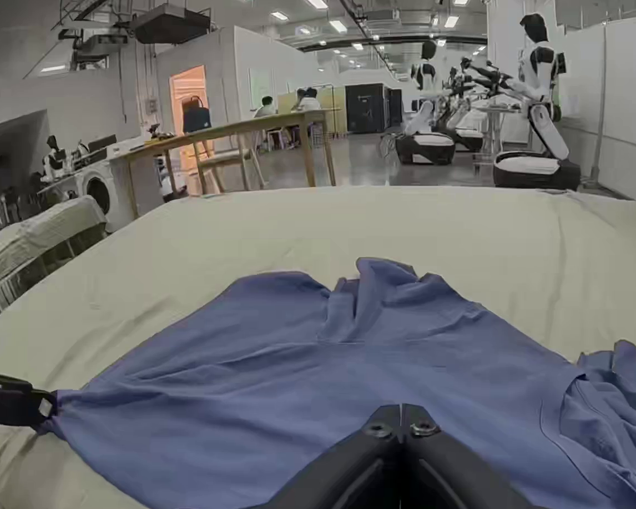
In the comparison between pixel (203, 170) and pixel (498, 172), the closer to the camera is pixel (498, 172).
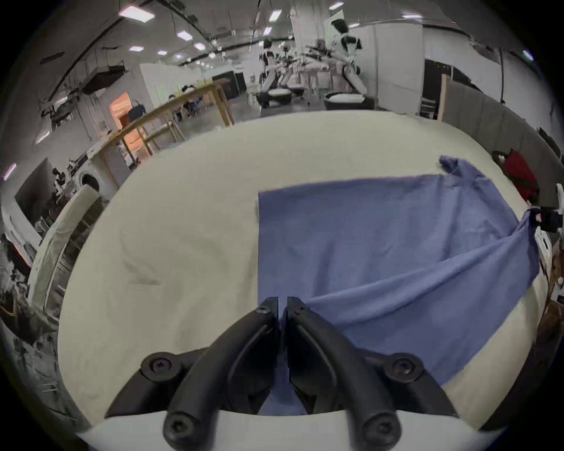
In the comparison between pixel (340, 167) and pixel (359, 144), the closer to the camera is pixel (340, 167).
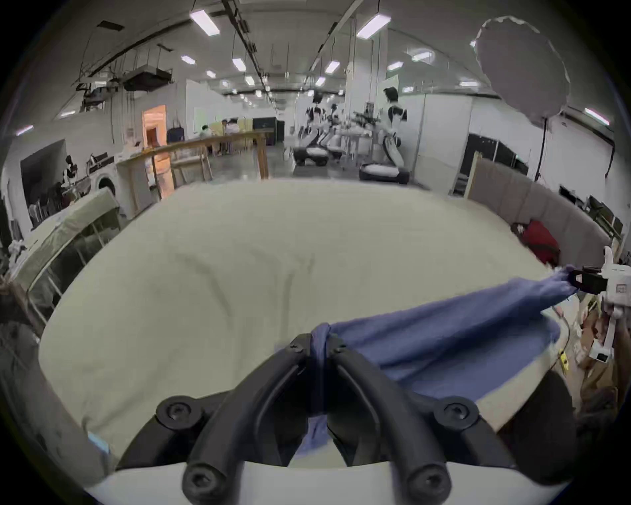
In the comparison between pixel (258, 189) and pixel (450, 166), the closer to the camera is pixel (258, 189).
